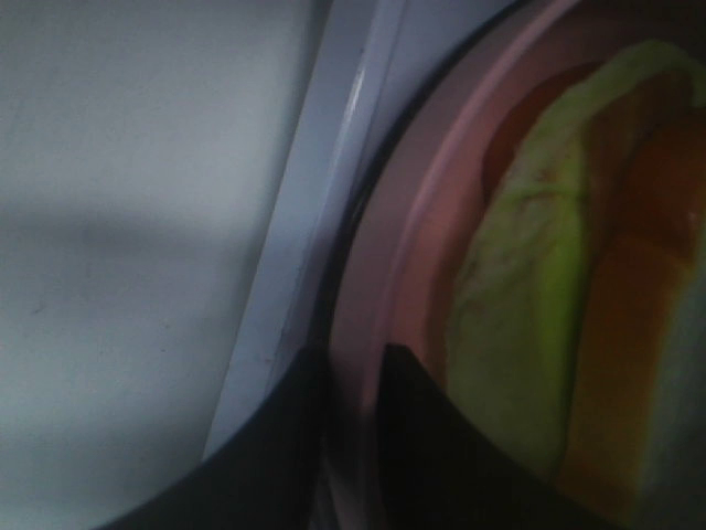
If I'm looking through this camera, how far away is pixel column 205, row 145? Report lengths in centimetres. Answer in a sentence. Pixel column 205, row 145 appears at a camera distance of 17.8 centimetres.
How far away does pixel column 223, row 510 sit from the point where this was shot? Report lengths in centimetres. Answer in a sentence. From the viewpoint of this photo, pixel column 223, row 510 is 6.2 centimetres away.
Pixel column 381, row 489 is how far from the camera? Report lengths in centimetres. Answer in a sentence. The camera is separated from pixel column 381, row 489 by 10.9 centimetres.
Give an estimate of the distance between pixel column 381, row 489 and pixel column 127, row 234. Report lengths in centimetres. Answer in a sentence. Between pixel column 381, row 489 and pixel column 127, row 234, the distance is 11.1 centimetres.
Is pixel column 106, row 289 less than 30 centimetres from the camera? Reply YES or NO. YES.
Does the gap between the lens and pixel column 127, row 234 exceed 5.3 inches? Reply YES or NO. YES.
